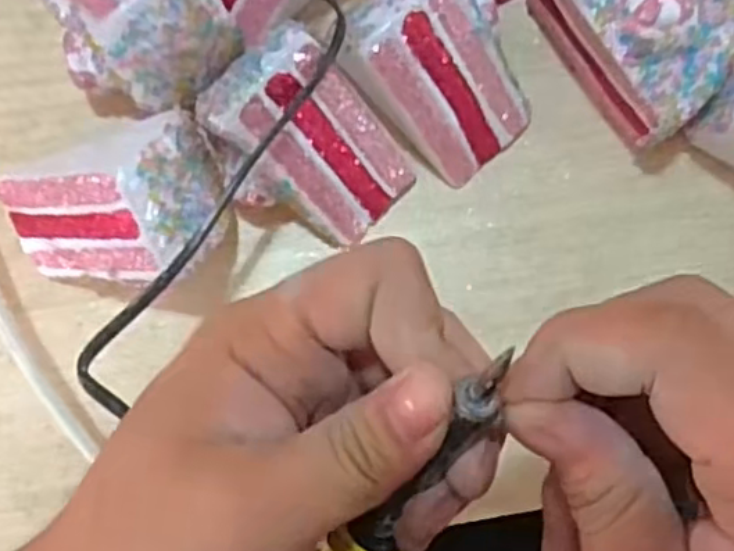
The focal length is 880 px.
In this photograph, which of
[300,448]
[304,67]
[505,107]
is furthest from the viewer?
[505,107]

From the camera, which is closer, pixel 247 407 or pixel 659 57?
pixel 247 407

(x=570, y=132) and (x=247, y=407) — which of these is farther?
(x=570, y=132)

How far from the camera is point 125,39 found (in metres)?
0.35

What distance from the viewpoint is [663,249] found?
41.2 cm

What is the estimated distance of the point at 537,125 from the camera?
1.362ft

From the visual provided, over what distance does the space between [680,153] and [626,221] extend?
0.134ft

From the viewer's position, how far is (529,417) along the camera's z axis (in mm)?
192

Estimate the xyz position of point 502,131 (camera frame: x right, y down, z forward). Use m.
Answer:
(0.062, -0.065, 0.404)

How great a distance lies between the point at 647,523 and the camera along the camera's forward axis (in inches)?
7.31

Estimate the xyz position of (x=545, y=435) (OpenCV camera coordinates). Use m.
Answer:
(0.040, 0.036, 0.191)

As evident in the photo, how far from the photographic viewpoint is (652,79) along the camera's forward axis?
0.36 meters

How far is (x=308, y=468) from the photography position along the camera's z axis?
0.19m

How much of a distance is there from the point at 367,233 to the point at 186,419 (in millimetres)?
214

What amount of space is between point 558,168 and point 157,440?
273 millimetres

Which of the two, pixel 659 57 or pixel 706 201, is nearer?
pixel 659 57

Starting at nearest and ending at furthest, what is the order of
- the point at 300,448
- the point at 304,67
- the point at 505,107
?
the point at 300,448
the point at 304,67
the point at 505,107

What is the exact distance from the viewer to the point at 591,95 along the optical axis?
41.4 cm

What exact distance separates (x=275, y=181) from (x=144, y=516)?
0.20 metres

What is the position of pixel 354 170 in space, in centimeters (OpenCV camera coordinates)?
(-0.5, -4.5, 38.5)

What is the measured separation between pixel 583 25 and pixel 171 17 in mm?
169

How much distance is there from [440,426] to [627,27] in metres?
0.23

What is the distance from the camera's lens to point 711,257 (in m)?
0.41
